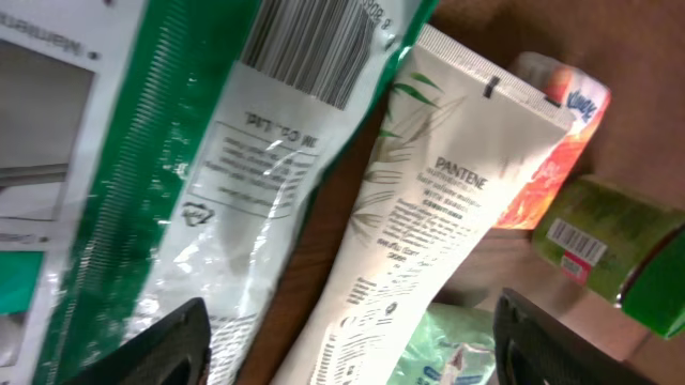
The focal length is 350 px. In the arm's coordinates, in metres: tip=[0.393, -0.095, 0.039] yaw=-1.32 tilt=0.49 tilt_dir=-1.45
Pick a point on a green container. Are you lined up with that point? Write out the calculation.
Green container: at (610, 234)
Spot straight below the gripper: (292, 243)
Offset right in the picture ≈ 0.183 m
Offset up in the picture ≈ -0.042 m, after correcting for the viewing angle (in raw pixels, the point is above the landing spot)
Picture right, in the arm's axes = (cos(yaw), sin(yaw)) = (cos(-1.32), sin(-1.32)) = (0.248, -0.969)
Picture up, in the arm's axes = (-sin(yaw), cos(yaw)) = (0.969, 0.248)
Move = offset right × picture right + offset up × picture up = 0.183 × (0.248, -0.969) + (-0.042) × (0.969, 0.248) = (0.005, -0.188) m
Goal = tip + move = (0.393, -0.095) + (0.005, -0.188) = (0.398, -0.283) m
Length of the move = √(0.005² + (-0.188)²) = 0.188 m
Lined up (within 0.02 m)? 0.188 ≥ 0.02, so no
